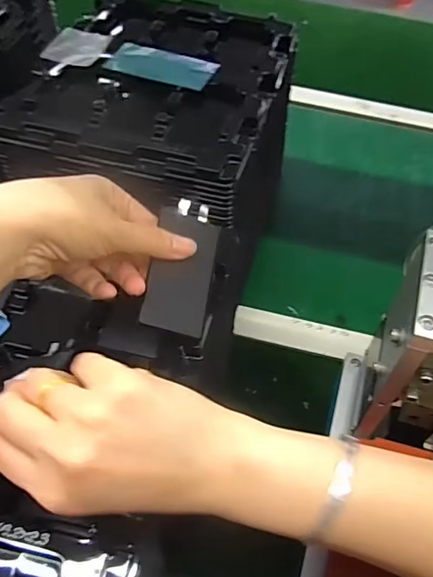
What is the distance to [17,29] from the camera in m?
0.588

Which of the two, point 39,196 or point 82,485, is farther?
point 39,196

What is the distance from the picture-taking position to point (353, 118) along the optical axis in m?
0.751

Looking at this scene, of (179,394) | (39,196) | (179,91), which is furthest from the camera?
(179,91)

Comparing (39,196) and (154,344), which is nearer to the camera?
(39,196)

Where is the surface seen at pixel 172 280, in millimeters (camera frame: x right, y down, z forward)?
(-28, -3, 328)

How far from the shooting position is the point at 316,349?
0.519 meters

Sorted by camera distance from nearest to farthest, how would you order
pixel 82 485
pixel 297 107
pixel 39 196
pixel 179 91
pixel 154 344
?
pixel 82 485, pixel 39 196, pixel 154 344, pixel 179 91, pixel 297 107

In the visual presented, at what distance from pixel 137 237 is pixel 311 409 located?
0.270 m

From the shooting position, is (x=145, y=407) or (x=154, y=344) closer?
(x=145, y=407)

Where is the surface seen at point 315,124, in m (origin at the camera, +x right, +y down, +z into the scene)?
(0.149, -0.236, 0.757)

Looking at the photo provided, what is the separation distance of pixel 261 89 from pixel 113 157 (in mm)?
158

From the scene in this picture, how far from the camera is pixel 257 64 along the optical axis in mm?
514

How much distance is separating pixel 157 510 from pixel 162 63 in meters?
0.432

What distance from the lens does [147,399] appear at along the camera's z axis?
0.212 metres

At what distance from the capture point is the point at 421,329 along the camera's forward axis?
0.808 feet

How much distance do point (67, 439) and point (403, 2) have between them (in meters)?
2.755

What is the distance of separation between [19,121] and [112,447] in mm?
341

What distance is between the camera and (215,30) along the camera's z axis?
0.552 metres

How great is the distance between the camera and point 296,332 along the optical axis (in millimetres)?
531

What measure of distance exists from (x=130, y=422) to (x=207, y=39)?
45.2cm

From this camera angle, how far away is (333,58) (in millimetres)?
883

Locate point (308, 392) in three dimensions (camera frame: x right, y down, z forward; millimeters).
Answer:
(96, 109, 487)
